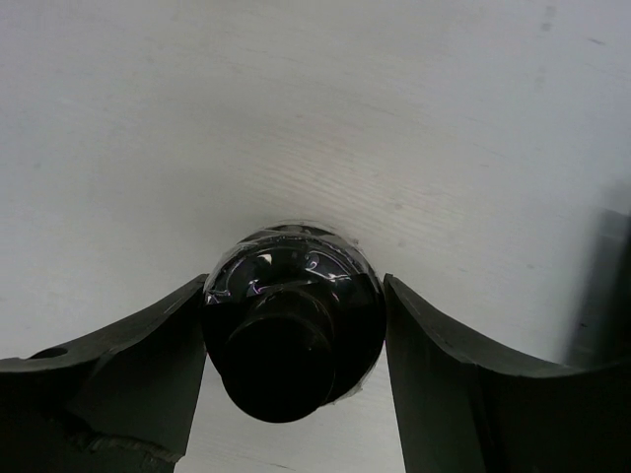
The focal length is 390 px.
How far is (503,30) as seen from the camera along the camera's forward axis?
226mm

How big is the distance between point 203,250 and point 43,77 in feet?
0.438

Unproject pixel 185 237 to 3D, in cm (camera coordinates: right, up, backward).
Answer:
(-7.7, 0.3, -22.8)

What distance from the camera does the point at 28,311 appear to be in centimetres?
22.8

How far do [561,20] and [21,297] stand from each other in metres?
0.361

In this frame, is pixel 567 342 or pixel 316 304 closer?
pixel 316 304

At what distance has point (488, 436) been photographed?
6.1cm

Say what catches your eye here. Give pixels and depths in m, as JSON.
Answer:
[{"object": "dark-capped bottle", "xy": [291, 340], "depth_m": 0.100}]

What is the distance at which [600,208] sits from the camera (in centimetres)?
23.7

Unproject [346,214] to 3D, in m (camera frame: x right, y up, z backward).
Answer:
(0.018, 0.017, -0.231)

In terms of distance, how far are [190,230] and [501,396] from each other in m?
0.203

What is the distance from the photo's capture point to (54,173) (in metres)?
0.222

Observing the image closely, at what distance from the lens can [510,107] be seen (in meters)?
0.230

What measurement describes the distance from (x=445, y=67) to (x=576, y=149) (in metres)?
0.095

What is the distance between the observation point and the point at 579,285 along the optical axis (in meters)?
0.240

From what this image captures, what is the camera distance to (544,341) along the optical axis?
24.2 cm

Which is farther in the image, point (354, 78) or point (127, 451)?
point (354, 78)

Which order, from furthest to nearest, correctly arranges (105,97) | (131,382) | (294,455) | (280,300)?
1. (294,455)
2. (105,97)
3. (280,300)
4. (131,382)
